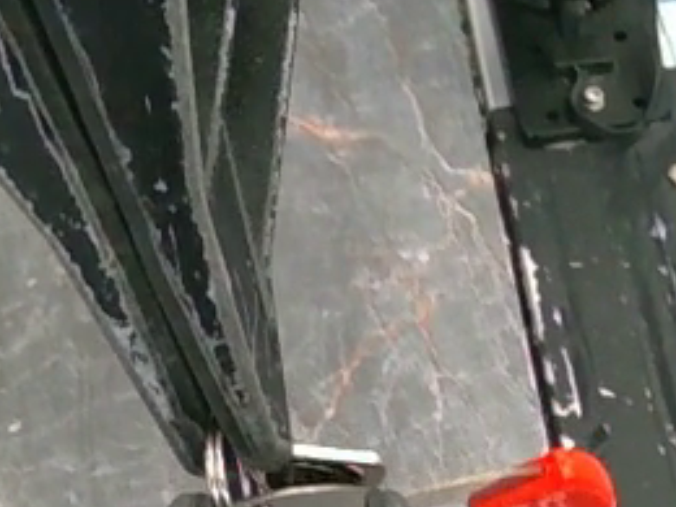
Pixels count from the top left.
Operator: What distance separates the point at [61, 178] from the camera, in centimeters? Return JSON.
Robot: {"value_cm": 12.7}
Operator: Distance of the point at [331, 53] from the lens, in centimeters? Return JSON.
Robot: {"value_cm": 57.3}
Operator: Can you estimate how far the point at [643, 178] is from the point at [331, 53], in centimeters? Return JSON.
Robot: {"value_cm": 16.6}
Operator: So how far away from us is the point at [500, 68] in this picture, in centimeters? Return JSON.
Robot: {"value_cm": 55.6}
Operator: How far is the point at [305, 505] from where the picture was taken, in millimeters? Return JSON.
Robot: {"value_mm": 153}
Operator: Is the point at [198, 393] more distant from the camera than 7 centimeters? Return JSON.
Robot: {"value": true}
